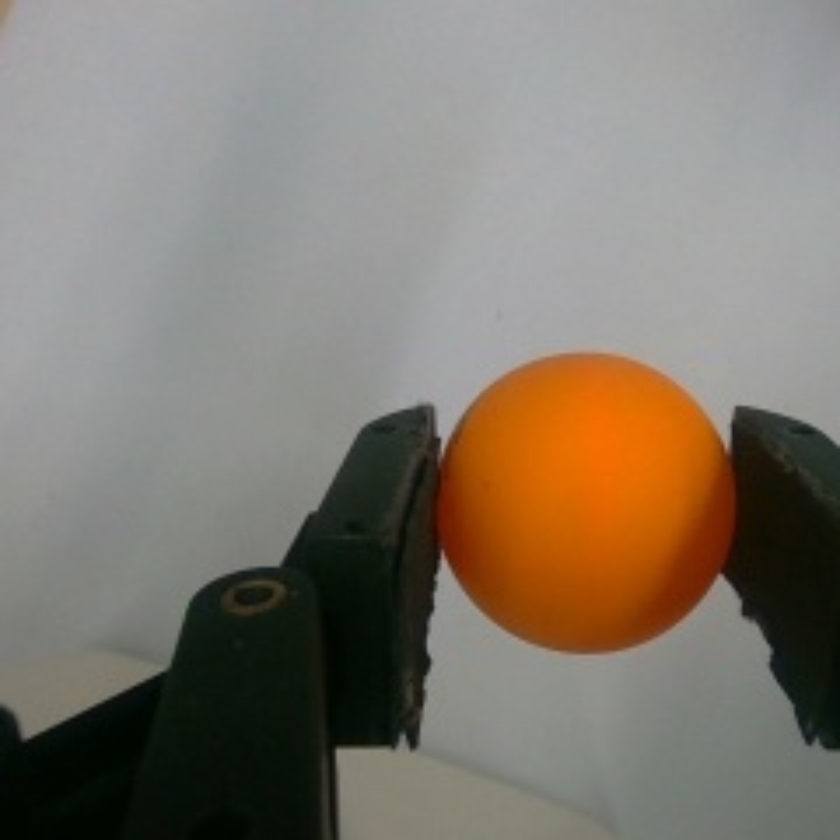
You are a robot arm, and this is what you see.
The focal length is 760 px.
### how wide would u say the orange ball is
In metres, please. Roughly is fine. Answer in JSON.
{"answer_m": 0.03}

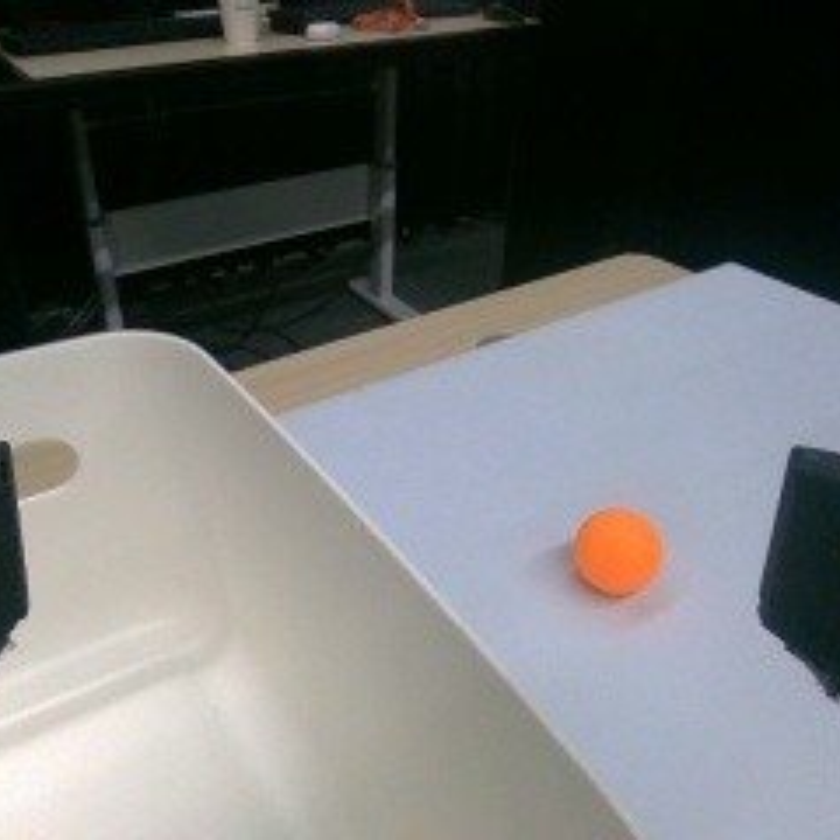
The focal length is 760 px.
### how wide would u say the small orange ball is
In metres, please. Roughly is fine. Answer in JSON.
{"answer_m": 0.04}

